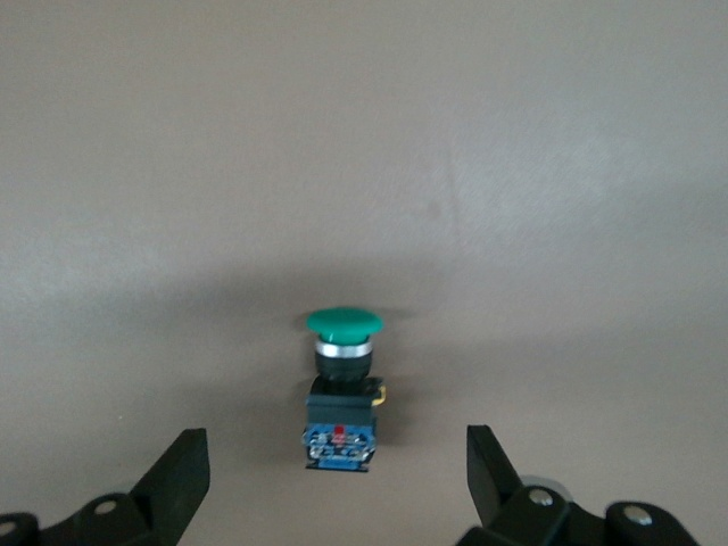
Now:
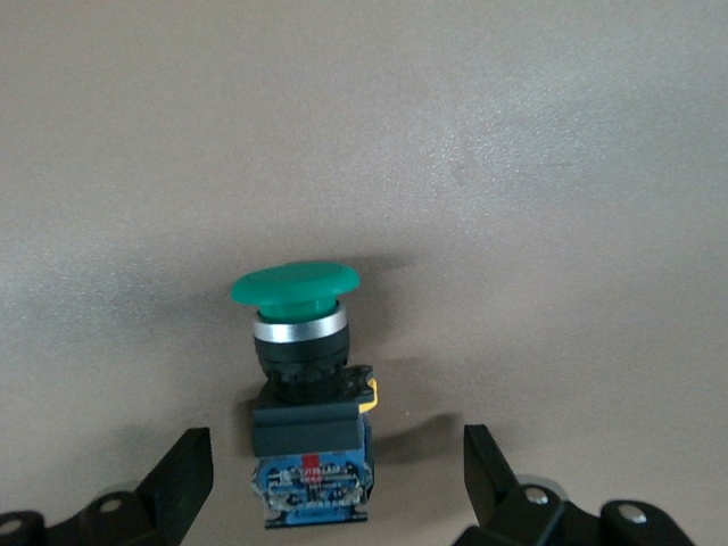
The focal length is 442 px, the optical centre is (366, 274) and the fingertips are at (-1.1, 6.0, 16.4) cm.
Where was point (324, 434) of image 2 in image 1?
[349, 415]
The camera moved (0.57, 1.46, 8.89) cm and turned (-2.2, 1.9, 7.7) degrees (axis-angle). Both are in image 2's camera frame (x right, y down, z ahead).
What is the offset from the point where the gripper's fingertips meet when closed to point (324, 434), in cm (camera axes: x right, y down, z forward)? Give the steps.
Same point in image 1: (349, 415)
Lens distortion: small
Corrected for the turn = (349, 415) rotated by (2.2, -1.9, -7.7) degrees = (352, 399)
Shift in y = 399 - 434 = -35 px
Pixels from centre = 399 - 274 = 125 px
Depth = (focal length * move down - pixels from centre * move ahead) / shift = (442 * 1.46 - 125 * 8.89) / (-35) = (645.32 - 1111.25) / (-35) = -465.93 / (-35) = 13.3 cm
Right of the camera = (x - centre x) * depth / focal length = (324 - 366) * 13.3 / 442 = -1.3 cm
Down from the camera = (y - centre y) * depth / focal length = (434 - 274) * 13.3 / 442 = 4.8 cm
From the fingertips = (right, down, depth) - fingertips = (-1.3, 4.8, 13.3) - (-1.1, 6.0, 16.4) = (-0.2, -1.2, -3.1) cm
Between the fingers? maybe
